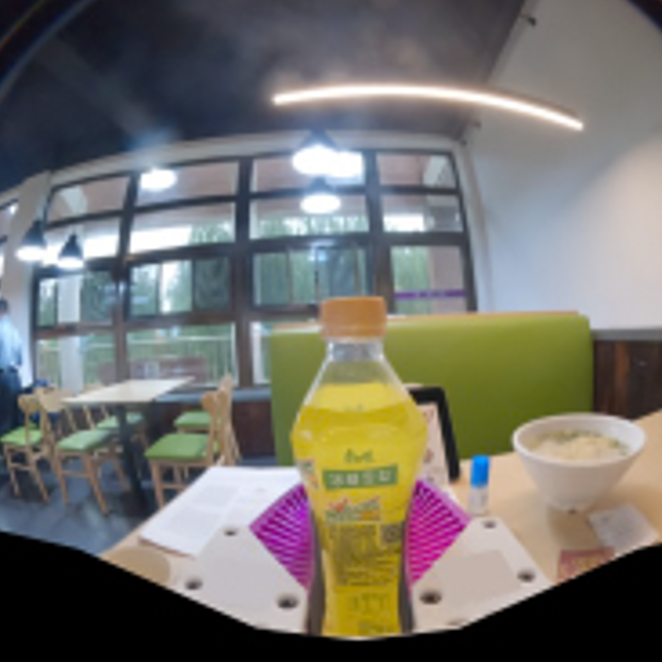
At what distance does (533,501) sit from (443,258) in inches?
115.23

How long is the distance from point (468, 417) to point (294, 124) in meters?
3.138

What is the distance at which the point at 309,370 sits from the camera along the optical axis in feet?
3.629

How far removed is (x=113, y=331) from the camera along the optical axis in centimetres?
288.8

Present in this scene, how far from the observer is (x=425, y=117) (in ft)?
8.505

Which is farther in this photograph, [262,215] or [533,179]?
[262,215]

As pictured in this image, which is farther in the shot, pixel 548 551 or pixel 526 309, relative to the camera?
pixel 526 309

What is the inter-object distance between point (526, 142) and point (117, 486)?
13.451ft

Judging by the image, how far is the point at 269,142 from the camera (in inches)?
113.31

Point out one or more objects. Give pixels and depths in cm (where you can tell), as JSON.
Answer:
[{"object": "person", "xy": [5, 341]}, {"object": "green booth seat", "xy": [497, 367], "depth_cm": 106.2}, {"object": "white bowl", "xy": [580, 453]}, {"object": "clear plastic bottle", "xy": [356, 457]}]

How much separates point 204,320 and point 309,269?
1.130m

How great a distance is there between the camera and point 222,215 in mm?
2936

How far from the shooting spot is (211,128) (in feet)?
8.691

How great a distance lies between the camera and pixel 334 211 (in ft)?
9.647

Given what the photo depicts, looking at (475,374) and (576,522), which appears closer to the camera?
(576,522)

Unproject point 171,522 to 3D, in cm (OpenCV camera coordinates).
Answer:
(-20.6, 23.1, 30.1)

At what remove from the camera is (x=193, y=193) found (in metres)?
2.923

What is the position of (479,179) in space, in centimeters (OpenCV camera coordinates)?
(139.5, -151.4, 257.3)
